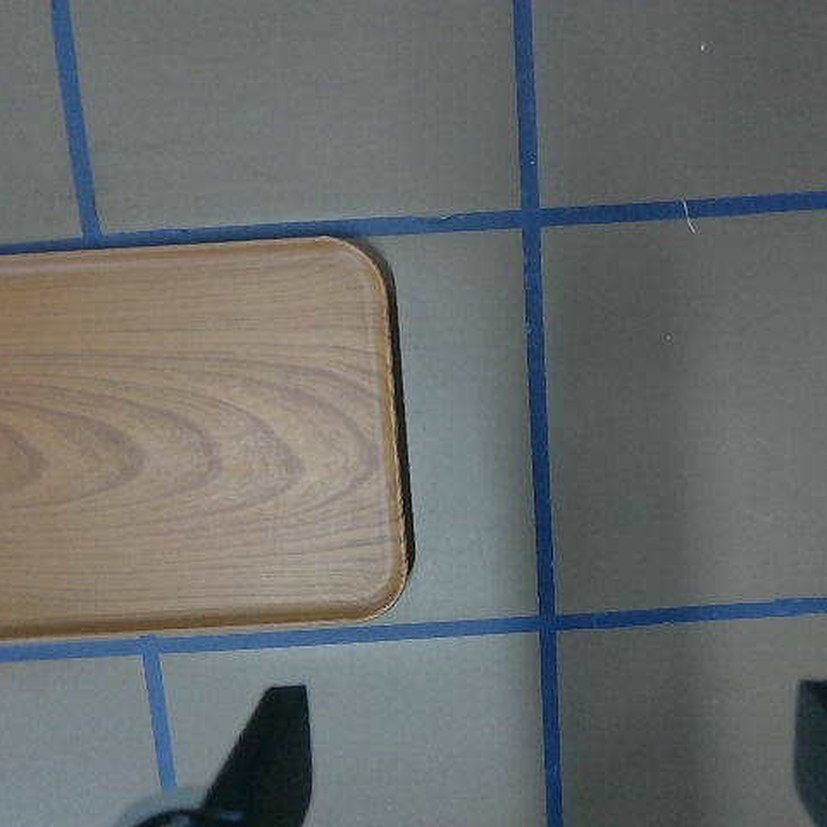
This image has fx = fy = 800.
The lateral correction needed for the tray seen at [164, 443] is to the left.
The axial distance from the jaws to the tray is 300 mm.
